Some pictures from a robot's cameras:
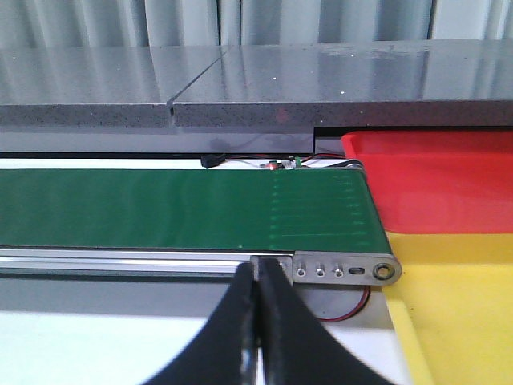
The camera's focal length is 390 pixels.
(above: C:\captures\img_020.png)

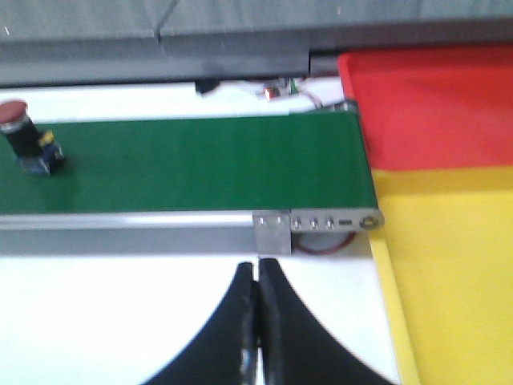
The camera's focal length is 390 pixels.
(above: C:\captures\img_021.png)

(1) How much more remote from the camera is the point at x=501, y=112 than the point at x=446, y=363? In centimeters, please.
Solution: Roughly 19.7 cm.
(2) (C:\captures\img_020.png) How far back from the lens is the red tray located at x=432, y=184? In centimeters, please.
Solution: Roughly 52.3 cm.
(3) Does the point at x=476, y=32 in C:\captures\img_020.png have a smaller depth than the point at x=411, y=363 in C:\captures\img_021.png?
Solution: No.
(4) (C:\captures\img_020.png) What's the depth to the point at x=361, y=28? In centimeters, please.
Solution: Roughly 119.1 cm.
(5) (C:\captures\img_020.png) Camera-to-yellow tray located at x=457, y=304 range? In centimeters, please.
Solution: Roughly 34.1 cm.
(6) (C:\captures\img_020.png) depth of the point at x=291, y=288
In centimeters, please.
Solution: Roughly 9.4 cm.
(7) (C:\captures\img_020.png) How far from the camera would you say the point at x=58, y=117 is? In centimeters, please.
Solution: Roughly 62.6 cm.
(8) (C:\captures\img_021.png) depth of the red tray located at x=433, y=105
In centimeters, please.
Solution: Roughly 53.1 cm.
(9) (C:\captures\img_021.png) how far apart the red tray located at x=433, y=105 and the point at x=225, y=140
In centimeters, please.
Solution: Roughly 29.8 cm.
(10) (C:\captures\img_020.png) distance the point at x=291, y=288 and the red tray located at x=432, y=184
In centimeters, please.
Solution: Roughly 48.6 cm.
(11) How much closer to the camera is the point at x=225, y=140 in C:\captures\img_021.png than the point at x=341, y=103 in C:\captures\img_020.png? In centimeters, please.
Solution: 16.0 cm.
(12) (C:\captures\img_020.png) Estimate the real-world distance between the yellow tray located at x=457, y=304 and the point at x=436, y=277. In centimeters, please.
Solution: Roughly 3.5 cm.
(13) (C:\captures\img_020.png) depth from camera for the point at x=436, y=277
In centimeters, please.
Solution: Roughly 37.2 cm.
